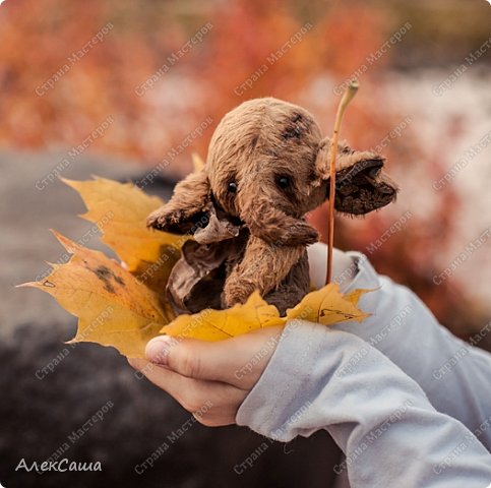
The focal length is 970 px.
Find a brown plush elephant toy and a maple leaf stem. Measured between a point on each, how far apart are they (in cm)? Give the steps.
Brown plush elephant toy: at (261, 207), depth ~ 56.0 cm
Maple leaf stem: at (331, 173), depth ~ 56.4 cm
Gap across the image ~ 4.5 cm
Depth gap = 56.4 - 56.0 = 0.4 cm
Straight-line distance = sqrt(gap across the image**2 + depth gap**2) = sqrt(4.5**2 + 0.4**2) = 4.5 cm
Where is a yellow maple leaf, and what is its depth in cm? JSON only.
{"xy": [143, 291], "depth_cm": 62.4}
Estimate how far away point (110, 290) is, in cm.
59.7
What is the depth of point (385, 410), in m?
0.566
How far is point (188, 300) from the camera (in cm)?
60.4
